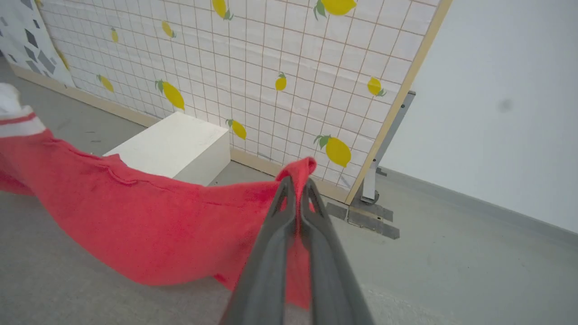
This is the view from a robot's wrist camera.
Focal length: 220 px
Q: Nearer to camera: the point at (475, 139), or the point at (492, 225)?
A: Comparing the point at (475, 139) with the point at (492, 225), the nearer to the camera is the point at (475, 139).
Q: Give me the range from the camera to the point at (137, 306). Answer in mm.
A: In camera coordinates, the point at (137, 306) has a depth of 185mm.
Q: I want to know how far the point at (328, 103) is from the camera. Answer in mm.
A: In this image, the depth of the point at (328, 103) is roughly 579mm.
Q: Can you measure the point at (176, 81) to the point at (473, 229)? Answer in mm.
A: The straight-line distance between the point at (176, 81) and the point at (473, 229) is 1099mm.
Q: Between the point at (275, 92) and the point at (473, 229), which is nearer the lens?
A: Looking at the point at (473, 229) and the point at (275, 92), what sits nearer the lens is the point at (275, 92).
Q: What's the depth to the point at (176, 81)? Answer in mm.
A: The point at (176, 81) appears at a camera distance of 712mm.
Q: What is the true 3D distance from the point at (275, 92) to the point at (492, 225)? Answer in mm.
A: The distance of the point at (275, 92) from the point at (492, 225) is about 859mm.
